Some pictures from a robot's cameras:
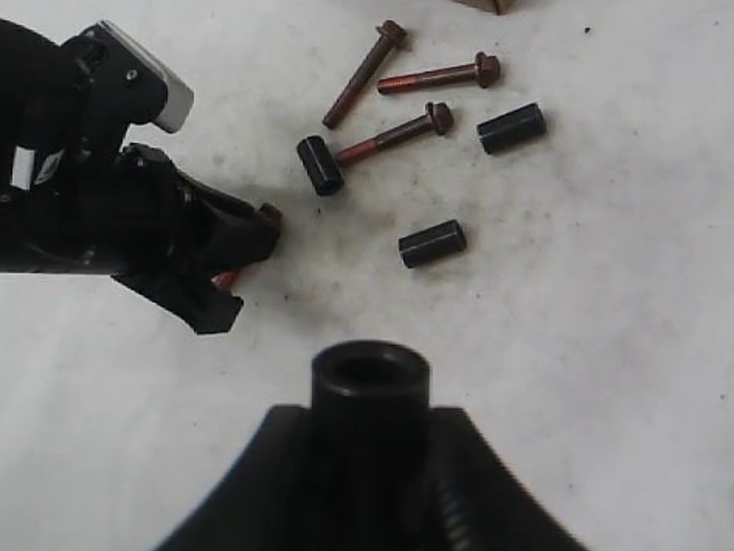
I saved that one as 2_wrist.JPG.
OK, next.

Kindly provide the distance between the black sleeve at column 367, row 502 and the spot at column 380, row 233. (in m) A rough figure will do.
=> 0.34 m.
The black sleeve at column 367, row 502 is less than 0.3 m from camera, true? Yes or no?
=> Yes.
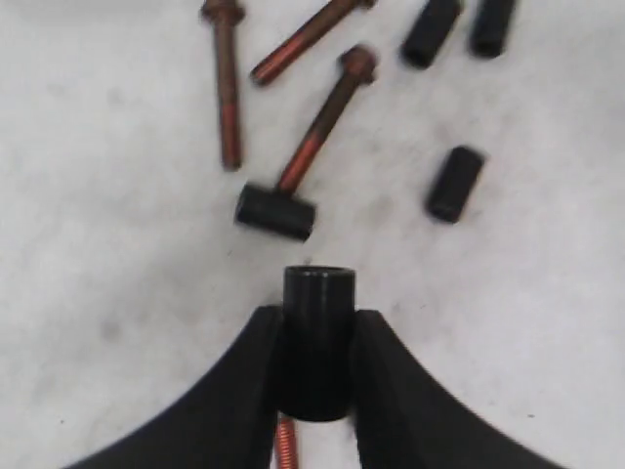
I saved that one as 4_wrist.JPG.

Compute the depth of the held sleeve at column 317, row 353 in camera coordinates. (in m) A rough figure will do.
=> 0.11 m.
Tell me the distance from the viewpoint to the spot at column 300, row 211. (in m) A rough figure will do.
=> 0.19 m.
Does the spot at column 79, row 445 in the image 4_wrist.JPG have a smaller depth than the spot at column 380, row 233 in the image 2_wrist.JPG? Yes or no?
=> Yes.
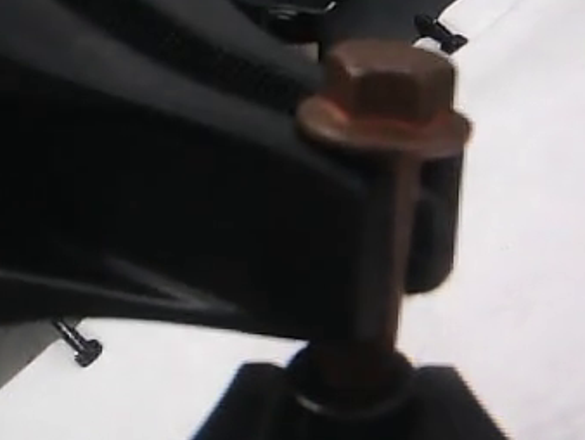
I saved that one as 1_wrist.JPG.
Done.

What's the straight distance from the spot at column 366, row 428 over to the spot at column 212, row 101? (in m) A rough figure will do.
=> 0.04 m.
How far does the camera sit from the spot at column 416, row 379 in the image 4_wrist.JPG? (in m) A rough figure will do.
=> 0.08 m.
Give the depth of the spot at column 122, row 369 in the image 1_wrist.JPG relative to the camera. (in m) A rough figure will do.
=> 0.66 m.
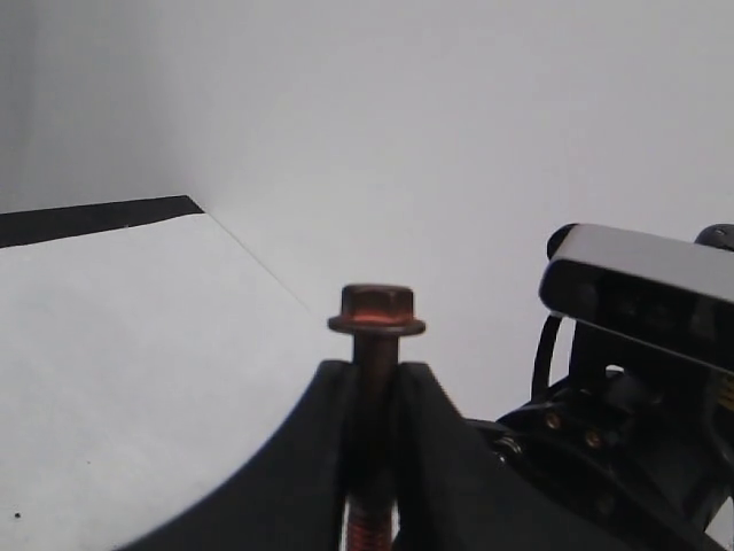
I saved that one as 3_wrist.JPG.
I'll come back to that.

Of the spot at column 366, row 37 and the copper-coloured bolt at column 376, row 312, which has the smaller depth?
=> The copper-coloured bolt at column 376, row 312.
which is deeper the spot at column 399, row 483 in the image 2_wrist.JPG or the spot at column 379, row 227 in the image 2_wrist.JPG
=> The spot at column 379, row 227 in the image 2_wrist.JPG.
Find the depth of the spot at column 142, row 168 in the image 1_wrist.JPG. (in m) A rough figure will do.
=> 0.11 m.
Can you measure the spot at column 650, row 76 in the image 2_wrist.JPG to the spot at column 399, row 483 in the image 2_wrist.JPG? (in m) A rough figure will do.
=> 0.35 m.
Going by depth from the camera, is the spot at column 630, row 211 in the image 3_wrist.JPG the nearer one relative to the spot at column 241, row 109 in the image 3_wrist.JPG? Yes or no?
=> Yes.
